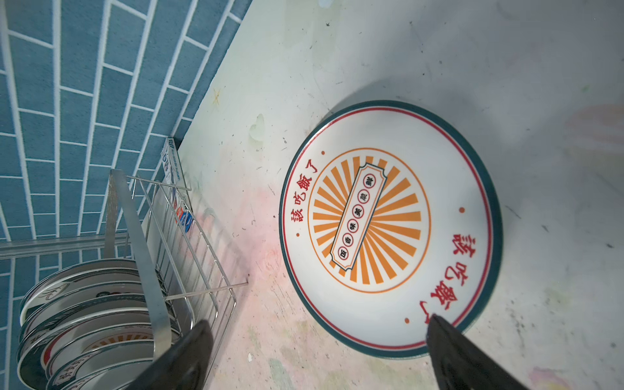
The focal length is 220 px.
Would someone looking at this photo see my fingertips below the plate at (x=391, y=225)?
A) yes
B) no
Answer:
A
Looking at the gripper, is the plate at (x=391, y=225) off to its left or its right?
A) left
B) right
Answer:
B
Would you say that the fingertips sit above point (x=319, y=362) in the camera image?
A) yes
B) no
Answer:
A
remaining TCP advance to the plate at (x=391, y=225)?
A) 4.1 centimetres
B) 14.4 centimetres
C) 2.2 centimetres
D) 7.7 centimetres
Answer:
D
